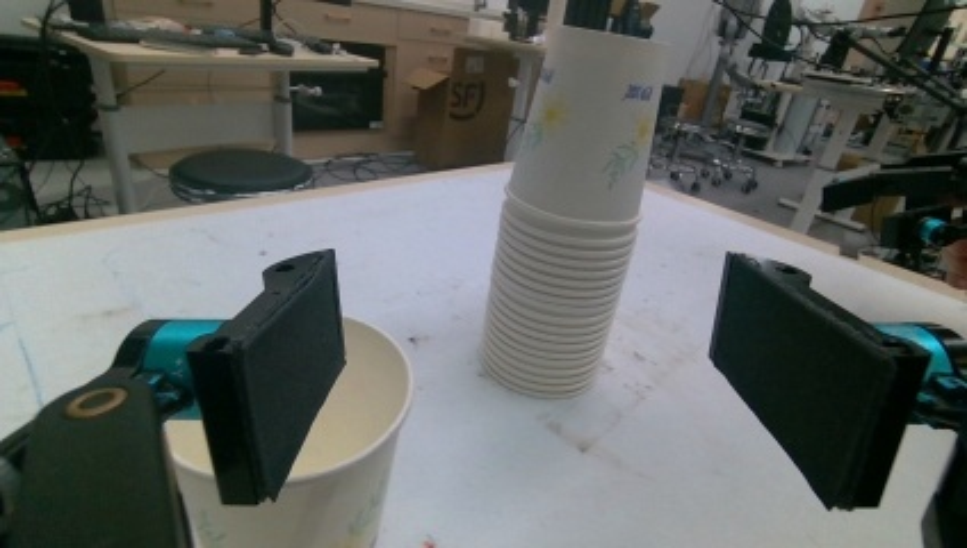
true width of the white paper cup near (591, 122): 5.7 cm
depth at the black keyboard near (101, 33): 123.5 cm
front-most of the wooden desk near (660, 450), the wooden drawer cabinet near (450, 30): the wooden desk
